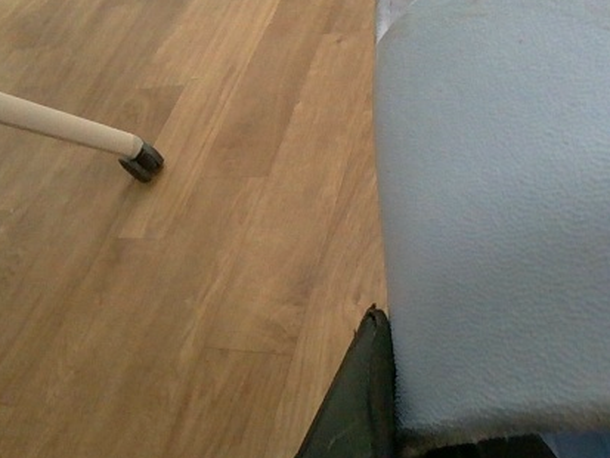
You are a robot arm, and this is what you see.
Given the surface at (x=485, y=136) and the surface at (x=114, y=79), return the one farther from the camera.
the surface at (x=114, y=79)
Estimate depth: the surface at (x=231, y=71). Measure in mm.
941 mm
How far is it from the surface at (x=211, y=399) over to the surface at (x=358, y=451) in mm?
570 mm
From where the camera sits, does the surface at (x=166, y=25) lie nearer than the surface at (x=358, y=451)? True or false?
false
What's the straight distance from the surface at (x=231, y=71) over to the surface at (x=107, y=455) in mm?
584 mm
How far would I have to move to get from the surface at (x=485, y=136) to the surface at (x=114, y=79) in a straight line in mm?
1086 mm
